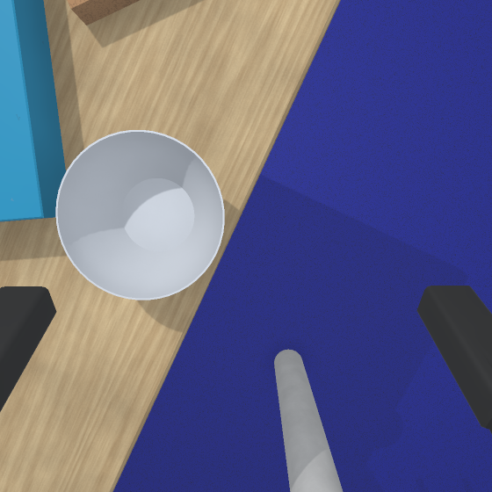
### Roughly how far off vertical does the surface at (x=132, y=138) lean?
18°

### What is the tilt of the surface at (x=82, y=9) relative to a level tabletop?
89°

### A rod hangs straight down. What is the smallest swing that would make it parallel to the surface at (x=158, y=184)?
90°

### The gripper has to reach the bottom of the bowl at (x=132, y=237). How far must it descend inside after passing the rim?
0.038 m

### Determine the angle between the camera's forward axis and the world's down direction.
6°

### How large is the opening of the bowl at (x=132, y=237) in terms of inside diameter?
0.090 m

